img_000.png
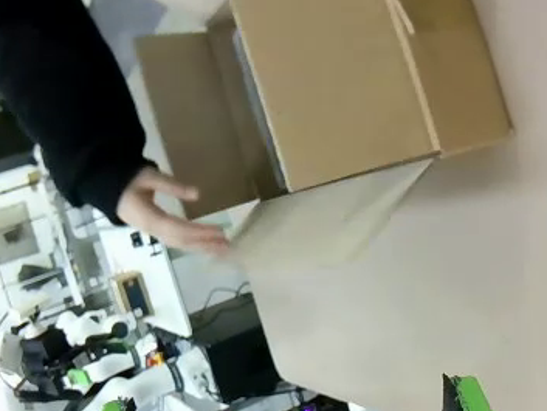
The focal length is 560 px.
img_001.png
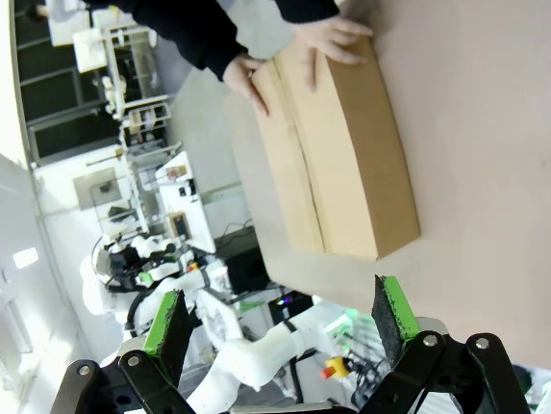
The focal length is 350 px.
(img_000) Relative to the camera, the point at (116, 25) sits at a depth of 159 in.
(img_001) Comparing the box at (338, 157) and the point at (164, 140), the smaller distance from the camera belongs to the box at (338, 157).
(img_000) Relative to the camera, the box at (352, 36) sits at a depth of 18 in.
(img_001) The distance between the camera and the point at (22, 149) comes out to 169 in.
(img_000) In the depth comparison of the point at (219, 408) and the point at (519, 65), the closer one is the point at (519, 65).
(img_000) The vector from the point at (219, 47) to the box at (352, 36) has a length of 14 in.
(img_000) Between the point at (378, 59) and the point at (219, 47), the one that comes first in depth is the point at (378, 59).
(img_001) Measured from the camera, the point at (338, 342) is 39 in away.
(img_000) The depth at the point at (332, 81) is 18 in.
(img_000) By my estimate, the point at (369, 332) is 31 in from the camera.
